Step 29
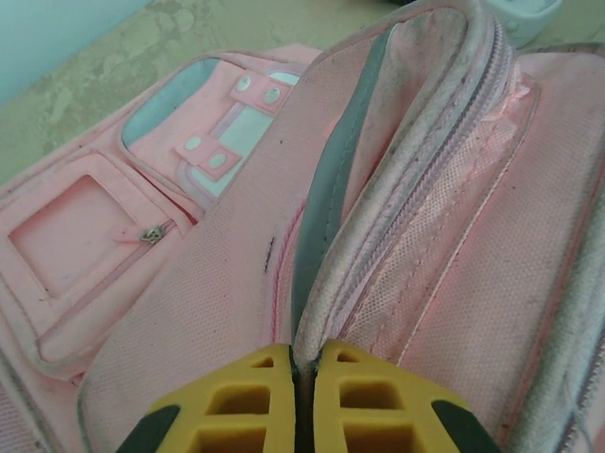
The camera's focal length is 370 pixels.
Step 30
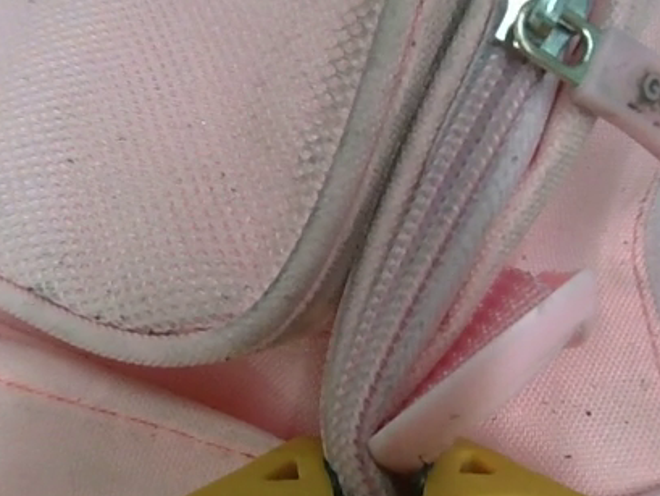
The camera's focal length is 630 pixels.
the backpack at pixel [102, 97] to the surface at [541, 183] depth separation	0.020 meters
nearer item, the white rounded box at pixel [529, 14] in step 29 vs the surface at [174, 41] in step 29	the white rounded box at pixel [529, 14] in step 29
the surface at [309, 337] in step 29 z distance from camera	0.082 meters
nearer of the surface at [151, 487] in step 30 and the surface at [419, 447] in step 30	the surface at [419, 447] in step 30
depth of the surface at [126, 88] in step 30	0.098 meters
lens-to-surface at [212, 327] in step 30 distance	0.083 meters
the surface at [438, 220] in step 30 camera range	0.076 meters
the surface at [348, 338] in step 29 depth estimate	0.097 meters
